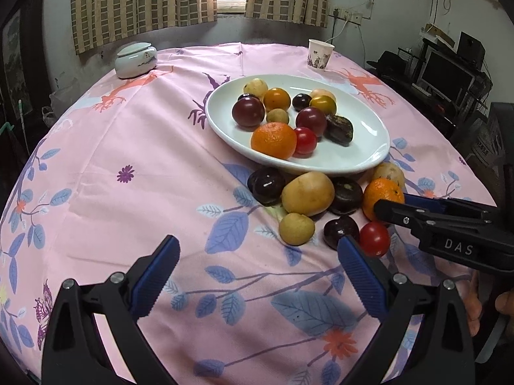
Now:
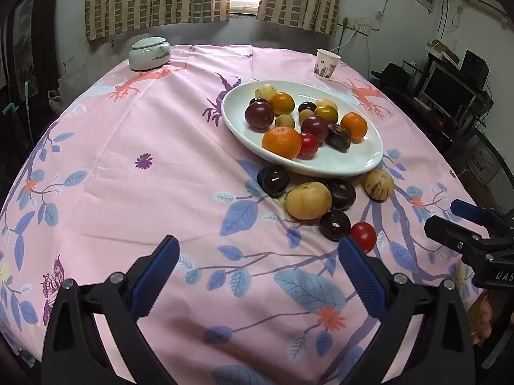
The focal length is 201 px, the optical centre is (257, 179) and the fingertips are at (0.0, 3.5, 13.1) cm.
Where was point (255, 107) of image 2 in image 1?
[243, 103]
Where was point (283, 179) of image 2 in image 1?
[278, 184]
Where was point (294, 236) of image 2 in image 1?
[294, 251]
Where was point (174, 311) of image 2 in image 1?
[161, 340]
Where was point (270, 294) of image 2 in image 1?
[268, 321]
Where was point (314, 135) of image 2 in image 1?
[311, 129]
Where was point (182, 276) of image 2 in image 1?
[168, 301]
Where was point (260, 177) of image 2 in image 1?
[251, 182]
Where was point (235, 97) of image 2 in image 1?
[221, 95]
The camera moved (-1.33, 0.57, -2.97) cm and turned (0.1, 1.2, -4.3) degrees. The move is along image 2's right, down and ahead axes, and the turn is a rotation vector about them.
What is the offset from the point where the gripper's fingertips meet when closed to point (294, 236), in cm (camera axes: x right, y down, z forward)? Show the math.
Same point in image 1: (294, 251)
Lens distortion: small
Corrected for the turn = (294, 251) rotated by (-0.1, -1.2, 4.3) degrees = (284, 254)
Parallax in y = 254 - 236 = 18 px
Pixels from centre = 254 - 179 = 75 px
Depth = (focal length · move down - pixels from centre · move ahead) / parallax = (201 · 0.57 - 75 · (-2.97)) / 18 = (114.57 - (-222.75)) / 18 = 337.32 / 18 = 18.7 cm
Right of the camera ≈ 3.6 cm
Down from the camera ≈ 5.5 cm
From the fingertips = (right, down, depth) - fingertips = (3.6, 5.5, 18.7) - (0.0, 3.5, 13.1) = (3.6, 2.0, 5.6) cm
Between the fingers? no
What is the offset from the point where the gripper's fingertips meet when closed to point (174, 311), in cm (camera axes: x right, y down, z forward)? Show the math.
Same point in image 1: (161, 340)
Lens distortion: too large to triangulate
Estimated depth ≈ 12.4 cm
Right of the camera ≈ -6.6 cm
Down from the camera ≈ 10.5 cm
From the fingertips = (right, down, depth) - fingertips = (-6.6, 10.5, 12.4) - (0.0, 3.5, 13.1) = (-6.6, 7.0, -0.7) cm
Between the fingers? no
